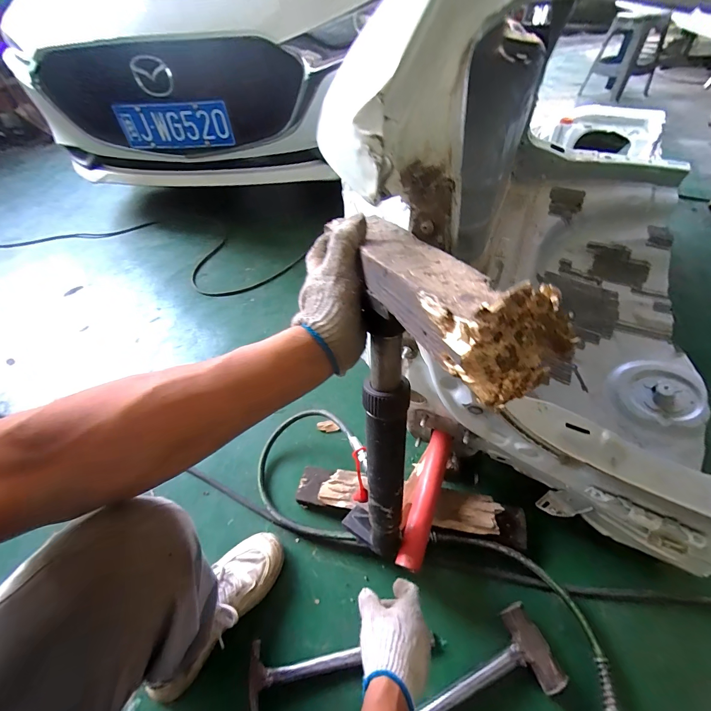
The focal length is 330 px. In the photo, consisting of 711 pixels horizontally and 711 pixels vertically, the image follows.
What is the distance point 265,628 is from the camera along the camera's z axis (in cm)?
57.4

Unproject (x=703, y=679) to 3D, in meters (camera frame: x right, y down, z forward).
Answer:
(0.529, 0.493, 0.502)

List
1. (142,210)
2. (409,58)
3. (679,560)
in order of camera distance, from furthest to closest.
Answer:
(142,210) > (679,560) > (409,58)

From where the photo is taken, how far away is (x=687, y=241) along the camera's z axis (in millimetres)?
1301

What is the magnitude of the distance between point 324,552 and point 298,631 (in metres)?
0.126

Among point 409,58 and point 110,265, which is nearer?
point 409,58

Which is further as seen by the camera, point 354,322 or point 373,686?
point 373,686

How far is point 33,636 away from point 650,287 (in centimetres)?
132.6

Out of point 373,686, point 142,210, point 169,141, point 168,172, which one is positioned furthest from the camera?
point 142,210

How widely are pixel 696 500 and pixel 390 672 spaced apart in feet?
1.277

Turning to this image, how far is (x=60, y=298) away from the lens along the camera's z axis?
1411 mm

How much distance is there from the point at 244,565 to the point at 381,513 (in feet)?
0.959

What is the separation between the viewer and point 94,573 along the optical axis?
9.47 inches

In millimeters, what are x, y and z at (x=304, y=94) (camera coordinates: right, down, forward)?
(-173, -893, 1128)

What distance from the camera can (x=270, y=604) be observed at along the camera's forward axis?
60.1cm

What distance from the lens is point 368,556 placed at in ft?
2.095

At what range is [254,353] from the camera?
0.281m

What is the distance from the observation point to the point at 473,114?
0.724m

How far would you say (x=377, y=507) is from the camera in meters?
0.499

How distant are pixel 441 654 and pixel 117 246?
2.072 m

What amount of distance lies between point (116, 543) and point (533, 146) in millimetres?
1345

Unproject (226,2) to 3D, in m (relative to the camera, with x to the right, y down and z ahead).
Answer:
(-0.411, -1.130, 1.057)
